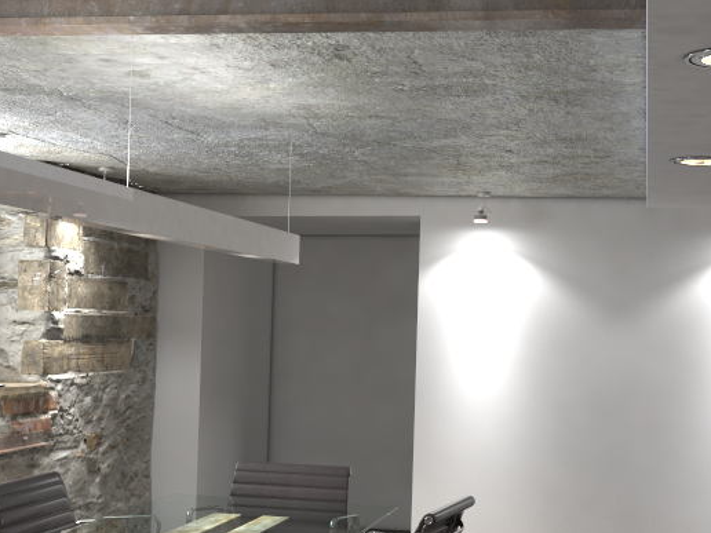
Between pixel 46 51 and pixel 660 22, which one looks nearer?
pixel 660 22

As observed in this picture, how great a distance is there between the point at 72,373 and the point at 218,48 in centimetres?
325

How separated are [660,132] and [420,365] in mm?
3443

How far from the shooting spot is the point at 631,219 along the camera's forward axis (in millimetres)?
6720

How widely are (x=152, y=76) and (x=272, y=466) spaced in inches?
68.7

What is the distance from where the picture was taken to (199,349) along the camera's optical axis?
7.27 meters

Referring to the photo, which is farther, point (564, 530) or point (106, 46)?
point (564, 530)

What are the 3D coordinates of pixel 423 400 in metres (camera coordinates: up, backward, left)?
(-0.76, -6.94, -0.39)

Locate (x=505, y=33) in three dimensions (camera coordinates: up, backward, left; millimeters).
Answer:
(591, -3117, -381)

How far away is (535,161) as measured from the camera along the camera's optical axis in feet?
17.9

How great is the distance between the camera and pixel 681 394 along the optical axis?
660 cm

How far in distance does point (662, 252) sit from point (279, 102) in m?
3.16

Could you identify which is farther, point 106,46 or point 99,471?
point 99,471

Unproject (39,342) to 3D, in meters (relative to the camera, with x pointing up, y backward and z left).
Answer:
(-0.37, -6.02, 1.53)

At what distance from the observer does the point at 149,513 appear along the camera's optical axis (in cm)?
436

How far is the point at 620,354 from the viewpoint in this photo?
6.69 metres

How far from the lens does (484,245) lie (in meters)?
6.91

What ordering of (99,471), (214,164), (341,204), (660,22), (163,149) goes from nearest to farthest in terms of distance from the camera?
(660,22), (163,149), (214,164), (99,471), (341,204)

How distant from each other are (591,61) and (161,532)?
2.01 meters

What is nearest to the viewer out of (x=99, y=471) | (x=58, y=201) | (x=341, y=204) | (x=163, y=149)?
(x=58, y=201)

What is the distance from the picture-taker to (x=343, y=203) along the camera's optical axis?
7.11 meters

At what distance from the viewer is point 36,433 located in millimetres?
5871

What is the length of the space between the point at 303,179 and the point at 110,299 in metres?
1.26
